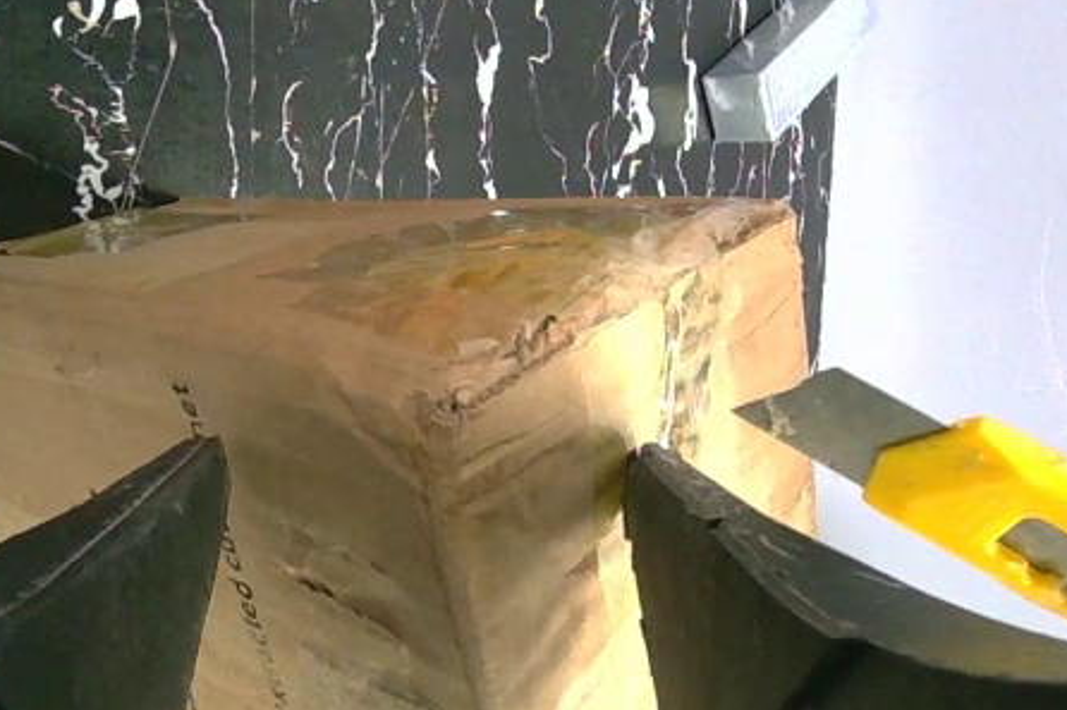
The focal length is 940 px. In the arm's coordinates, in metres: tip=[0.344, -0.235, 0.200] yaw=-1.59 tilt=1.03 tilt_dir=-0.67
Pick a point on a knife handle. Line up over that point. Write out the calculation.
Knife handle: at (979, 476)
Spot straight below the gripper: (419, 461)
Offset right in the image ≈ 0.033 m
Offset up in the image ≈ 0.006 m
Image right, in the arm's axes = (cos(yaw), sin(yaw)) = (cos(-1.59), sin(-1.59)) = (-0.019, -1.000)
Image up, in the arm's axes = (-sin(yaw), cos(yaw)) = (1.000, -0.019)
Move = offset right * image right + offset up * image up = 0.033 * (-0.019, -1.000) + 0.006 * (1.000, -0.019) = (0.005, -0.033) m
New position = tip + move = (0.344, -0.235) + (0.005, -0.033) = (0.349, -0.268) m
Length of the move = sqrt(0.005^2 + (-0.033)^2) = 0.033 m
Lined up to begin with (within 0.02 m)? 0.033 >= 0.02, so no
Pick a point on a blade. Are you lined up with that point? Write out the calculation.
Blade: at (836, 417)
Spot straight below the gripper: (419, 461)
Offset right in the image ≈ 0.033 m
Offset up in the image ≈ 0.011 m
Image right, in the arm's axes = (cos(yaw), sin(yaw)) = (cos(-1.59), sin(-1.59)) = (-0.019, -1.000)
Image up, in the arm's axes = (-sin(yaw), cos(yaw)) = (1.000, -0.019)
Move = offset right * image right + offset up * image up = 0.033 * (-0.019, -1.000) + 0.011 * (1.000, -0.019) = (0.010, -0.033) m
New position = tip + move = (0.344, -0.235) + (0.010, -0.033) = (0.354, -0.268) m
Length of the move = sqrt(0.010^2 + (-0.033)^2) = 0.034 m
Lined up (within 0.02 m)? 0.034 >= 0.02, so no
